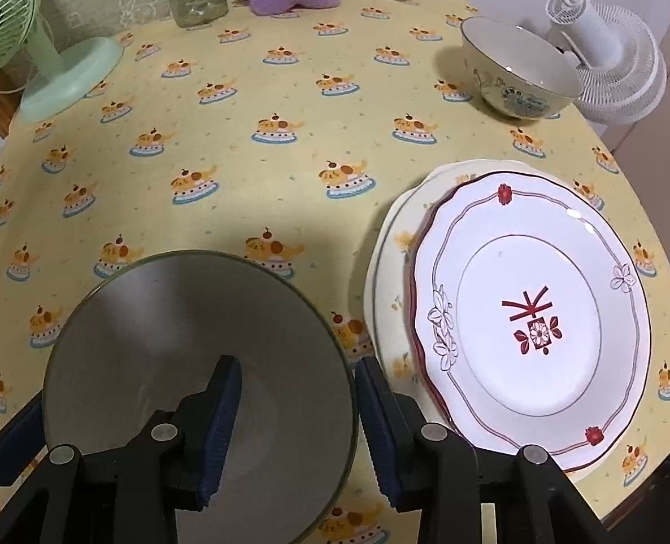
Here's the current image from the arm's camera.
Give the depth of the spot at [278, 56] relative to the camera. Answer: That's 31.3cm.
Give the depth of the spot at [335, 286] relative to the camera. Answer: That's 21.7cm.
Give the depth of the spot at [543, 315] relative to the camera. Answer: That's 18.7cm.
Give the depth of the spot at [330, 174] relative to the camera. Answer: That's 25.1cm.
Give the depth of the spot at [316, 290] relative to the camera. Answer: That's 21.6cm.
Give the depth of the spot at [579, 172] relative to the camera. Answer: That's 26.9cm.
